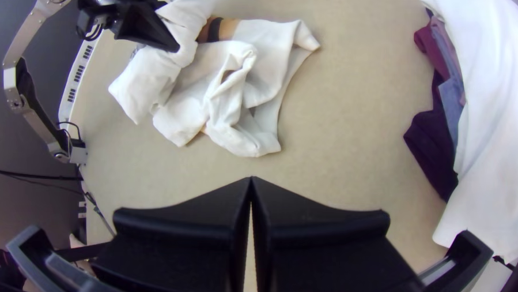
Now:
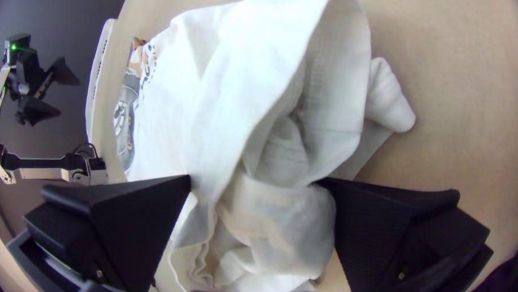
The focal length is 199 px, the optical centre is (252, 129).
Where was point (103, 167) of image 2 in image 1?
[83, 146]
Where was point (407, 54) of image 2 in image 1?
[306, 19]
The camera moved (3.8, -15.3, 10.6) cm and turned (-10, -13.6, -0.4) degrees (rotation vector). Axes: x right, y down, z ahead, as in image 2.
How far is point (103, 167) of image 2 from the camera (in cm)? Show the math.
Same point in image 1: (83, 146)
Lens distortion: too large to triangulate
Depth by eye ~ 46.4 cm
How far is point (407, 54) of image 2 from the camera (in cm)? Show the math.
Same point in image 1: (306, 19)
Lens distortion: too large to triangulate
Depth by eye ~ 8.7 cm
